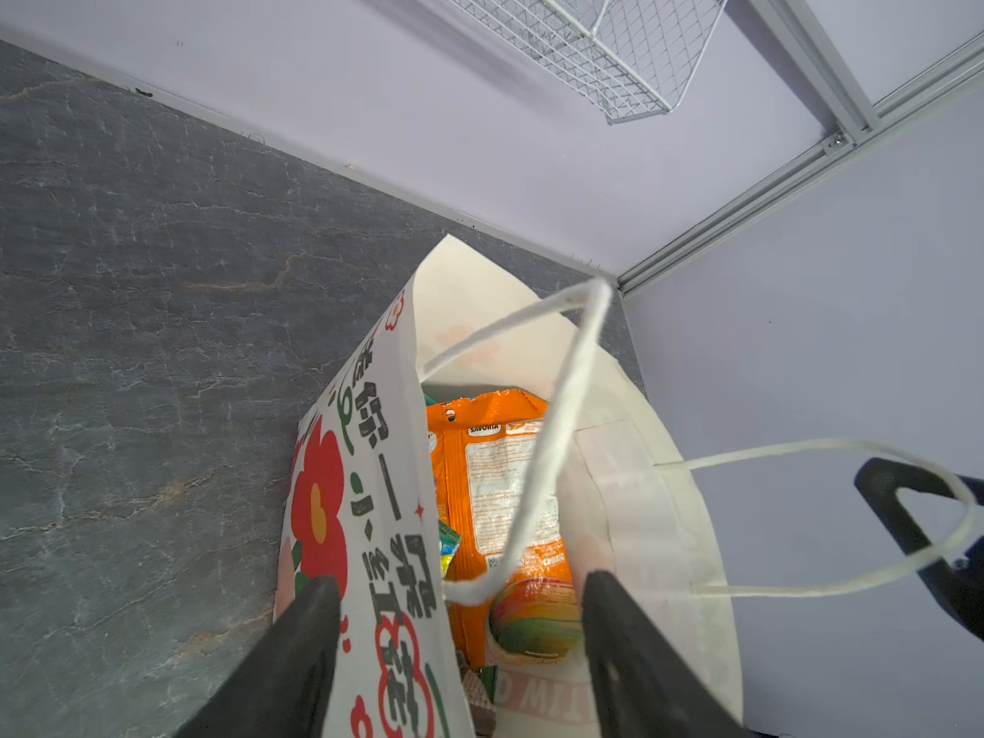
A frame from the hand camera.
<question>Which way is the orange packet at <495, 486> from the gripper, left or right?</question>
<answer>right</answer>
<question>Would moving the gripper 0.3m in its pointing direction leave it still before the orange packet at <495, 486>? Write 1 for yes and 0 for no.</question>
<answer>0</answer>
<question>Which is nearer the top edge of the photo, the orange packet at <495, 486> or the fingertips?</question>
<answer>the orange packet at <495, 486></answer>
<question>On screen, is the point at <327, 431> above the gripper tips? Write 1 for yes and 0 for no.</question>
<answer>1</answer>
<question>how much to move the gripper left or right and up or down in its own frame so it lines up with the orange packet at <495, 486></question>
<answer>right 0.027m, down 0.089m</answer>
